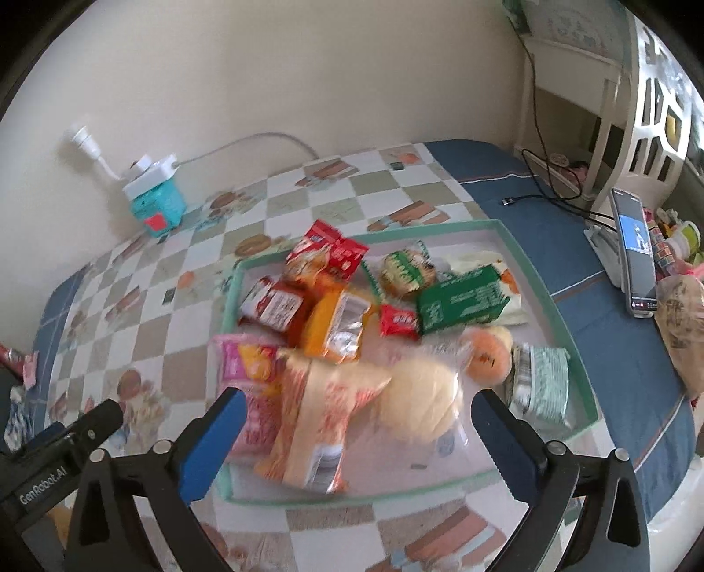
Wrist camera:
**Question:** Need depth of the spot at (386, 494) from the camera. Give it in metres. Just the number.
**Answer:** 0.161

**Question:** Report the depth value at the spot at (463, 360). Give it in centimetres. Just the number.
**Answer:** 16.1

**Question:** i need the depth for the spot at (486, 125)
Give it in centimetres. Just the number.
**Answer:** 43.0

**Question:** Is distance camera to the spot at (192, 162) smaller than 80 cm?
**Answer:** yes

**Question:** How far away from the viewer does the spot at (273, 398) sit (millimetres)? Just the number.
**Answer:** 182

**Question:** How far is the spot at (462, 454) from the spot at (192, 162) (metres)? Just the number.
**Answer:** 0.571

